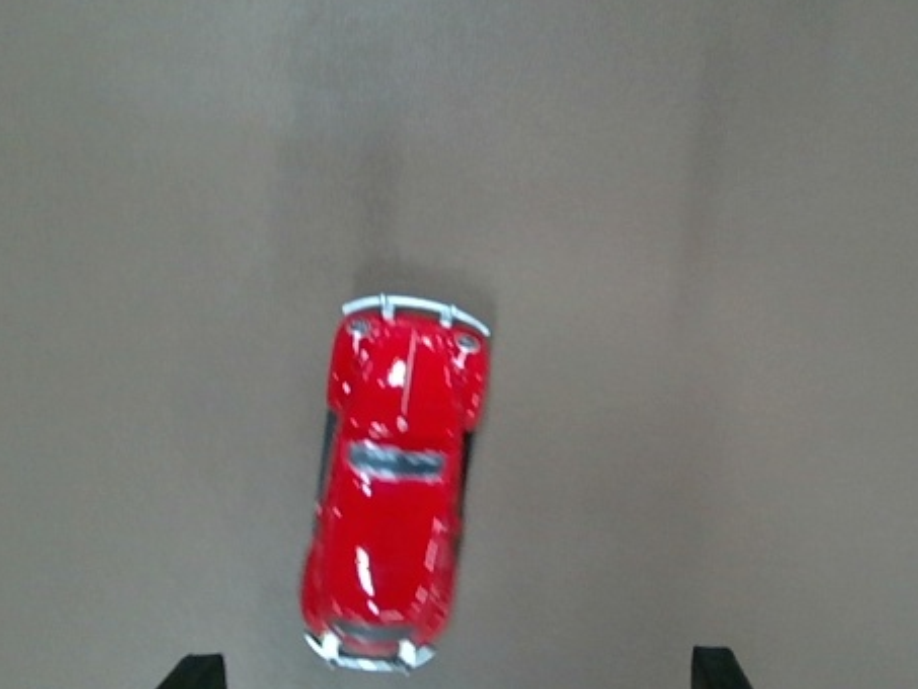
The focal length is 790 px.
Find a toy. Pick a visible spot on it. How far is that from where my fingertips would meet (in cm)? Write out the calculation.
Where the fingertips would meet: at (463, 666), depth ≈ 16.4 cm
Toy: at (410, 355), depth ≈ 21.6 cm
Forward = object depth - fingertip depth = 21.6 - 16.4 = 5.2 cm
Right of the fingertips ≈ -1.8 cm
Down from the fingertips ≈ -6.6 cm
Straight-line distance = √(forward² + right² + down²) = √(5.2² + (-1.8)² + (-6.6)²) = 8.6 cm
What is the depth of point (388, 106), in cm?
22.4
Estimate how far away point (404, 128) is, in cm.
22.5
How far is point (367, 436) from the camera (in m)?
0.216
